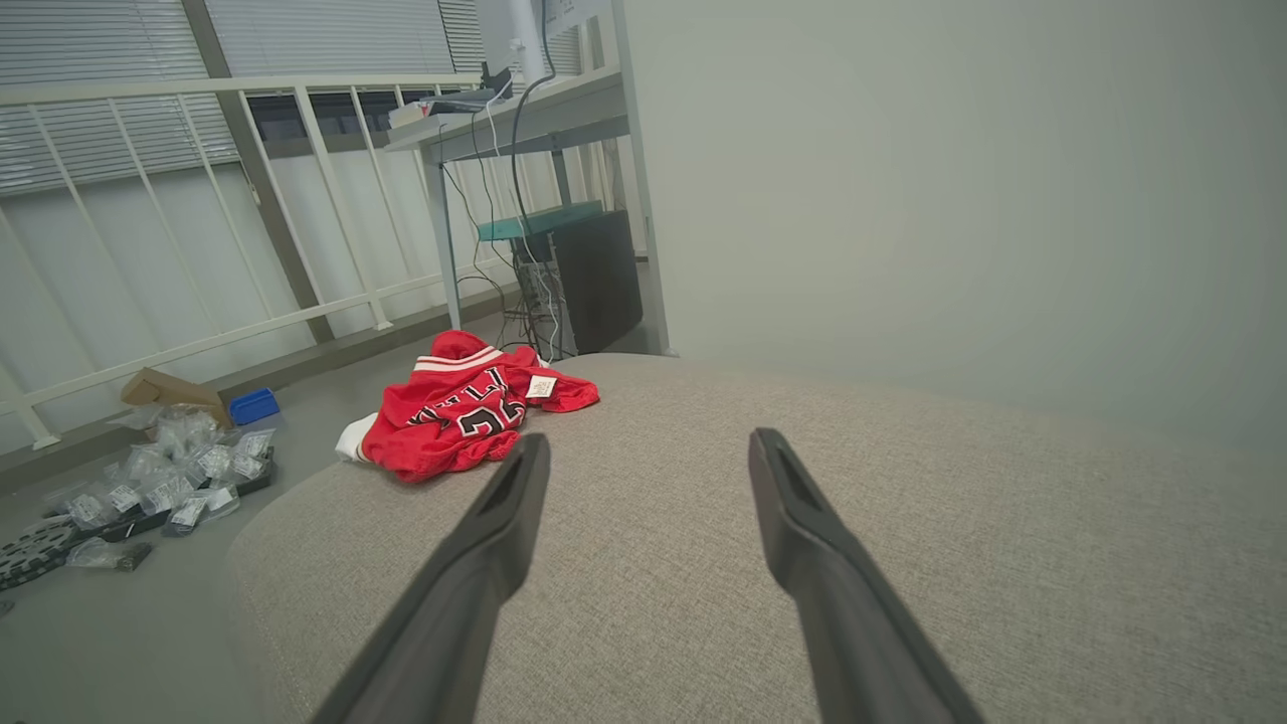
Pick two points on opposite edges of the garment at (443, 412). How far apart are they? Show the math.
Real size: about 21.0 cm
Edge pixels: (362, 461), (537, 356)
Apparent size = sqrt((537 - 362)^2 + (461 - 356)^2) = 204 px
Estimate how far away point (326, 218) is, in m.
2.158
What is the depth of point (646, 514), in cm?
32.6
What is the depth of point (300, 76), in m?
1.933
